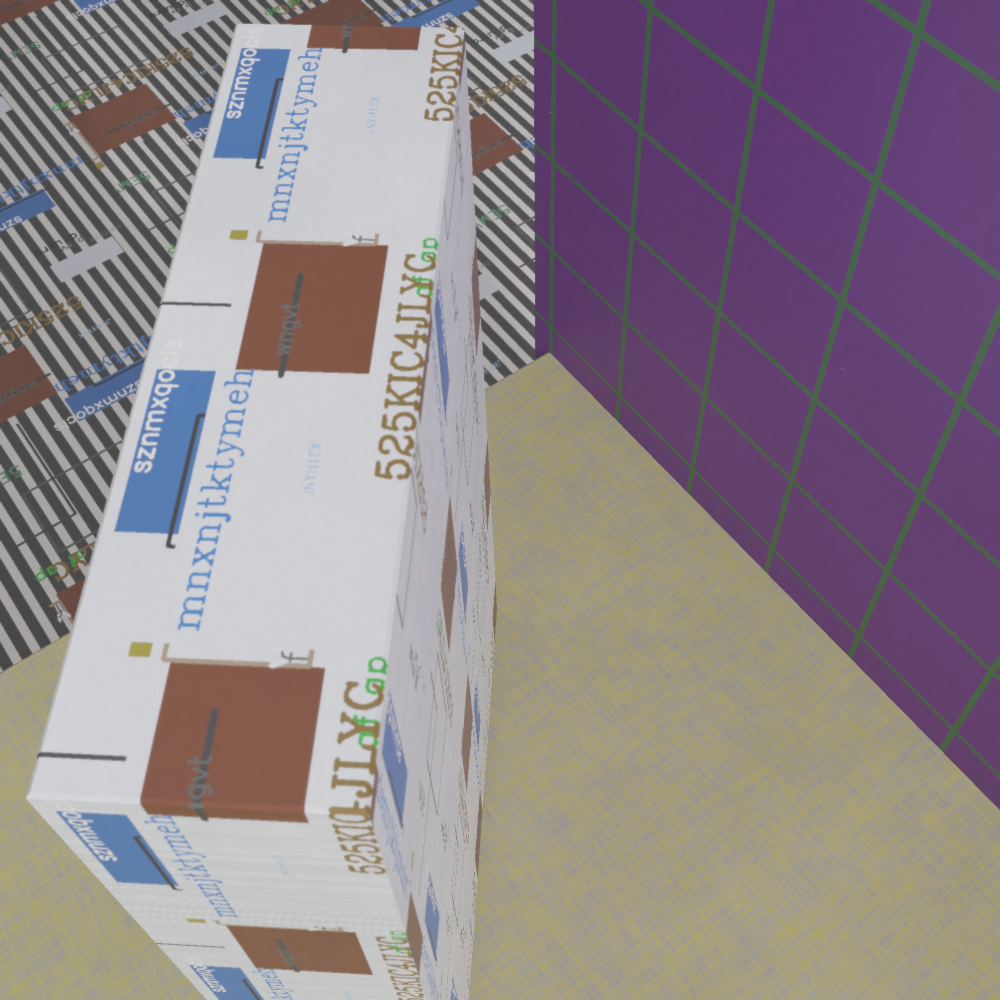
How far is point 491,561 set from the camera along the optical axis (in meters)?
0.510

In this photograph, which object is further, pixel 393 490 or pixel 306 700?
pixel 393 490

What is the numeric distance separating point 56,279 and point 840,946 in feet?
5.372

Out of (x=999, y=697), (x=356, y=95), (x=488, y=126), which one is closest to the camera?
(x=356, y=95)

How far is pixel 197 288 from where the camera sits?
0.273 metres

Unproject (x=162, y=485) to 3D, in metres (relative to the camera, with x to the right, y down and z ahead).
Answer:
(-0.063, -0.003, 0.246)

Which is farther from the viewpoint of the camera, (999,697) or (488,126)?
(488,126)

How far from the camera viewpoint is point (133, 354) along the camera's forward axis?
1.777 m

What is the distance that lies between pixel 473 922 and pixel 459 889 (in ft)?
0.271

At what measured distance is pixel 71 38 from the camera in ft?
7.066

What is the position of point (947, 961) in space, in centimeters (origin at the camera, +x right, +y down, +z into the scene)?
(16.3, 16.8, 47.8)

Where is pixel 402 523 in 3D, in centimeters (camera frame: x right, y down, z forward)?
(-1.8, 0.4, 24.0)

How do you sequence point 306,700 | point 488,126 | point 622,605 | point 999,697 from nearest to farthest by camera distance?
point 306,700 < point 999,697 < point 622,605 < point 488,126

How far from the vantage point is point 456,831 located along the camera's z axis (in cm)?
38.8

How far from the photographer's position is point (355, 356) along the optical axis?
0.262 metres

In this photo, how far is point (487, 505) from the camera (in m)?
0.474

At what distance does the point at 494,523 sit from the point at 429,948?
0.287 metres

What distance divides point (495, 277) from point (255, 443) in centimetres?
161.6

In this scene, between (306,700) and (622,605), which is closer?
(306,700)

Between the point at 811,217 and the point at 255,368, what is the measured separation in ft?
0.734

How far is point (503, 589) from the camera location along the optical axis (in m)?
0.569

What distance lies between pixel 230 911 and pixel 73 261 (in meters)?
1.758

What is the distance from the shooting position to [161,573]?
0.235 metres
